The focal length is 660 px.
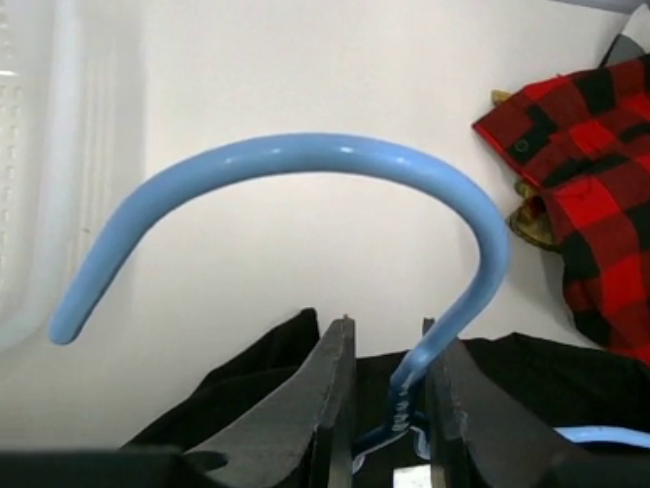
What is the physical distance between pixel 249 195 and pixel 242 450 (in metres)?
0.43

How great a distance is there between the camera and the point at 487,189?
55.2cm

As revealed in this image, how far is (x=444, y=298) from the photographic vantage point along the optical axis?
506 millimetres

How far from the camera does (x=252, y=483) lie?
0.216 ft

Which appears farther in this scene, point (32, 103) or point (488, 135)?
point (488, 135)

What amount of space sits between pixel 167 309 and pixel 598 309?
0.31 m

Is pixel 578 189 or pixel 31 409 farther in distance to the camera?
pixel 578 189

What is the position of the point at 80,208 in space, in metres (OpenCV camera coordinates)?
(-0.167, -0.024, 0.475)

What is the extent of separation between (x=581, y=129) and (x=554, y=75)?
0.11 meters

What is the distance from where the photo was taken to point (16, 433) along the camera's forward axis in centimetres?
41.6

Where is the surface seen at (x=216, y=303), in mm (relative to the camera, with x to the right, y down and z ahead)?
(-74, 41, 470)

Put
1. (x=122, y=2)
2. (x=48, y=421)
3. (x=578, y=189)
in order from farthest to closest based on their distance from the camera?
(x=122, y=2) > (x=578, y=189) > (x=48, y=421)

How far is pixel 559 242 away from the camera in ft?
1.50

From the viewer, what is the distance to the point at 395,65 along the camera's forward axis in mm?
580

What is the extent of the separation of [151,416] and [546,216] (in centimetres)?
33.2

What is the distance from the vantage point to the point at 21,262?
452mm

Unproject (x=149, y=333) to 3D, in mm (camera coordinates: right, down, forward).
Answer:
(-115, 60, 453)

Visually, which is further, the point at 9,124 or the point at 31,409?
the point at 9,124

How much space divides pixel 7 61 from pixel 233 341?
10.01 inches

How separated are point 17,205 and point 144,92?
125 mm

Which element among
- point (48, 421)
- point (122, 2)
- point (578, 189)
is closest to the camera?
point (48, 421)

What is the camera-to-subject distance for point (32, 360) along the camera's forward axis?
0.43m

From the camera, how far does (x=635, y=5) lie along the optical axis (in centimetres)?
68.0
